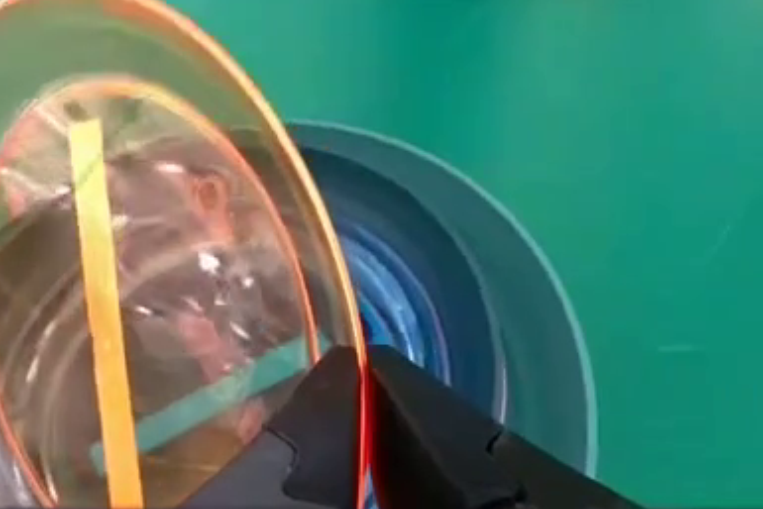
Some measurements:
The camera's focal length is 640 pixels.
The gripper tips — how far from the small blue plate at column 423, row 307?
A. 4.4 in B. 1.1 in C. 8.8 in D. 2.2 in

A.

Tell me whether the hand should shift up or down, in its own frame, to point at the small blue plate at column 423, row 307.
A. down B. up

A.

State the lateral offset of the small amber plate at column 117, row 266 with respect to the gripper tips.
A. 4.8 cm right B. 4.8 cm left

B.

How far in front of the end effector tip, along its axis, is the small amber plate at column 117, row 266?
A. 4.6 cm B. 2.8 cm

B.

